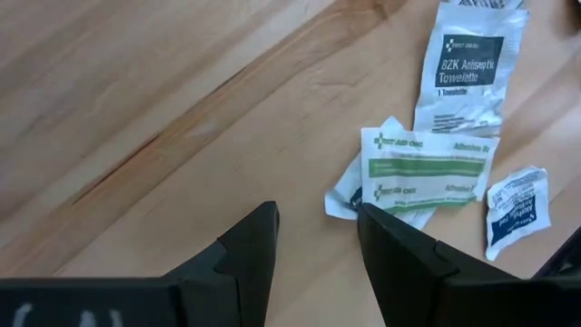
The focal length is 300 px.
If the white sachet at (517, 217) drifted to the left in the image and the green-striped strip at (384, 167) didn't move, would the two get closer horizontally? Yes.
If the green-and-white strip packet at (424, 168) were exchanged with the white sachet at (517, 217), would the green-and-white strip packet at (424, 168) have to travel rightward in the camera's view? Yes.
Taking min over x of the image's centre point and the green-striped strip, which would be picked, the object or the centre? The centre.
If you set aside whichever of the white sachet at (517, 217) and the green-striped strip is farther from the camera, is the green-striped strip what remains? Yes.
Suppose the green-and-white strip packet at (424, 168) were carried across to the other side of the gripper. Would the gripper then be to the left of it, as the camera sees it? No.
